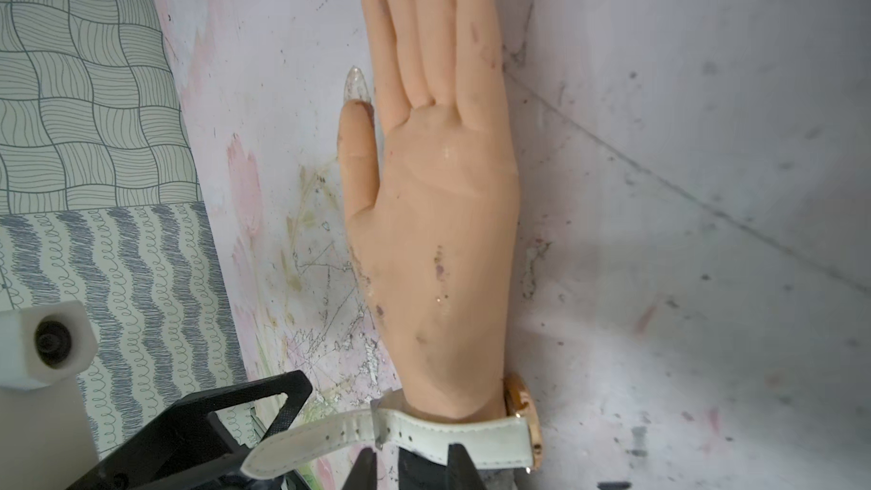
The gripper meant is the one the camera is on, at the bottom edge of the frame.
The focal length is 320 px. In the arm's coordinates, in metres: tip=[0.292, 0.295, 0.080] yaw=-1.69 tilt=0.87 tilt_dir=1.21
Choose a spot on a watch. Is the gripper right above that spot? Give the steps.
Watch: pixel (503, 443)
Going straight down, the gripper lands at: (475, 417)
Offset right in the picture ≈ 0.010 m
Offset up in the picture ≈ -0.007 m
Picture right, in the arm's axes = (cos(yaw), sin(yaw)) = (cos(-1.69), sin(-1.69)) = (-0.119, -0.993)
Picture up, in the arm's axes = (-sin(yaw), cos(yaw)) = (0.993, -0.119)
Move = offset right × picture right + offset up × picture up = 0.010 × (-0.119, -0.993) + (-0.007) × (0.993, -0.119) = (-0.008, -0.009) m
Goal = tip + move = (0.292, 0.295) + (-0.008, -0.009) = (0.284, 0.286) m
Length of the move = √((-0.008)² + (-0.009)²) = 0.012 m
Lined up (within 0.02 m)? 0.012 < 0.02, so yes
